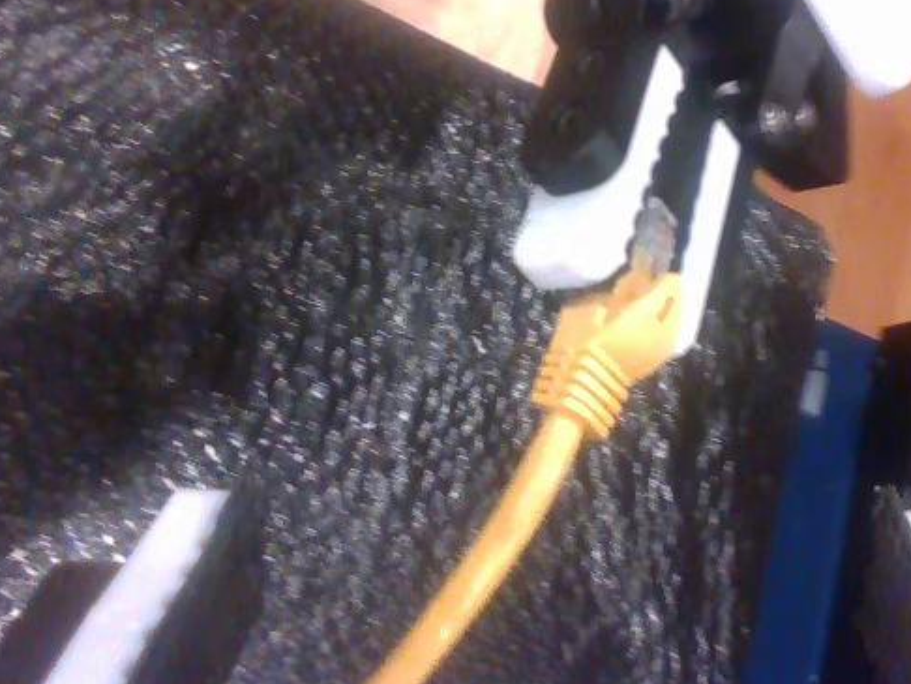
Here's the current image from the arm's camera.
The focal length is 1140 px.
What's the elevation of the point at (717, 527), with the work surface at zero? approximately 0.0 centimeters
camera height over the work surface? approximately 45.9 centimeters
